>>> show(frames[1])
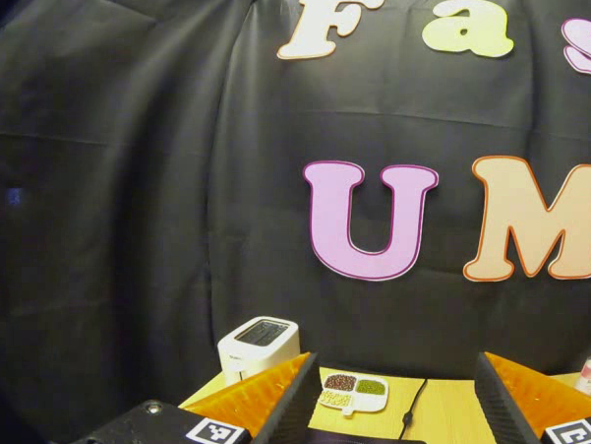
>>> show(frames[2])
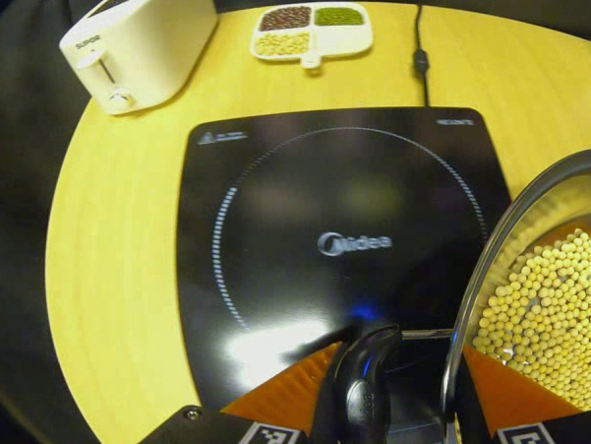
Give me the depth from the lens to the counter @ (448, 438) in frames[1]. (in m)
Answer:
Approx. 0.409 metres.
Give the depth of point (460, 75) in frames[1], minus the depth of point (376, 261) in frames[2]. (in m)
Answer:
0.356 metres.
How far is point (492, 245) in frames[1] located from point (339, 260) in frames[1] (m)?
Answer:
Approx. 0.343 metres.
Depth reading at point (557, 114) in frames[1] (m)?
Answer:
Approx. 0.469 metres.
